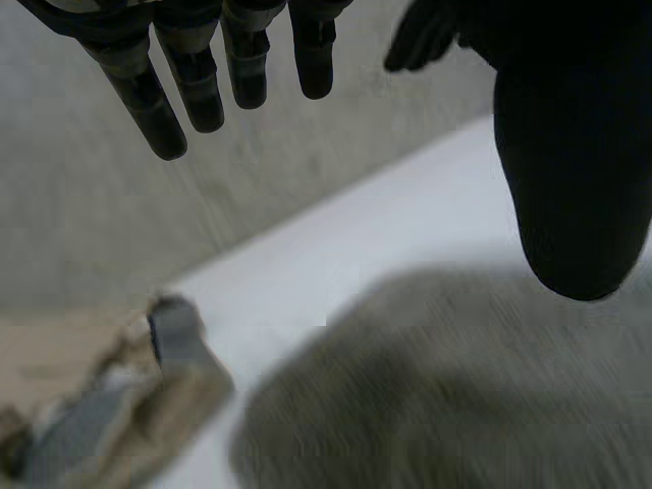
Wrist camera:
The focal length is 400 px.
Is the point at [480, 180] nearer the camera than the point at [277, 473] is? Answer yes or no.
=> no
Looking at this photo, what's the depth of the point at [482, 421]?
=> 20 cm or so.
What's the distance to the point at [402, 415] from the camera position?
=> The camera is 22 cm from the point at [402, 415].
